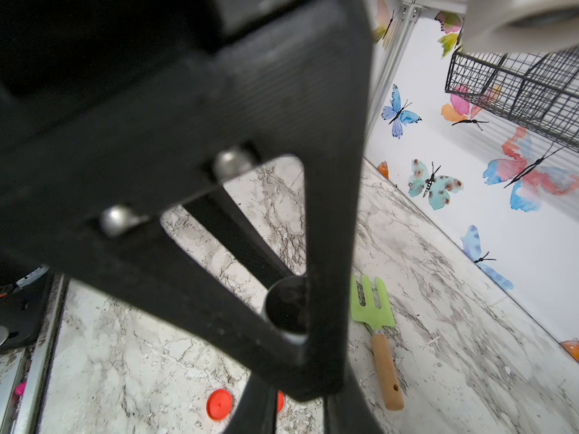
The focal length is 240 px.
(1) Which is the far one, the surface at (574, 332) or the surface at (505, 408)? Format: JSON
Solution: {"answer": "surface at (574, 332)"}
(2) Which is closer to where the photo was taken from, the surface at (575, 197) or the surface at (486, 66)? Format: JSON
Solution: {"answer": "surface at (575, 197)"}
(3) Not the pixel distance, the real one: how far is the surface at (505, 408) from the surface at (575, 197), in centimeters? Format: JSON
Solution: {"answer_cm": 33.8}
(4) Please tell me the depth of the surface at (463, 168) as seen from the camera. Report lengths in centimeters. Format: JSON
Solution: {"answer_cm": 54.4}
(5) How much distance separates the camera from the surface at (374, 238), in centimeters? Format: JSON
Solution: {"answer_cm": 51.3}
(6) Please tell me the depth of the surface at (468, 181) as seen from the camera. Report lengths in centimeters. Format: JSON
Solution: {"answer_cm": 53.7}
